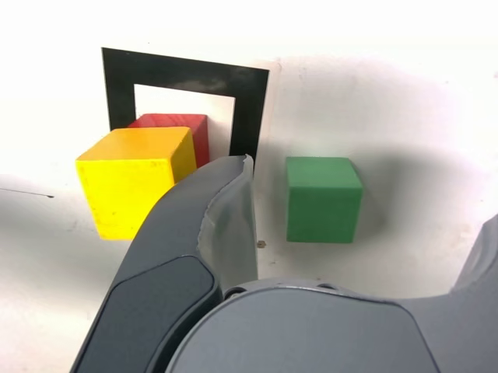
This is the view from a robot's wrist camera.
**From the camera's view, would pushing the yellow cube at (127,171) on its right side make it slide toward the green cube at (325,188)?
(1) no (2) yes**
1

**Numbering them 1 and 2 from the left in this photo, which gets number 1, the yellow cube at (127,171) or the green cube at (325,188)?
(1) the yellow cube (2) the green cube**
1

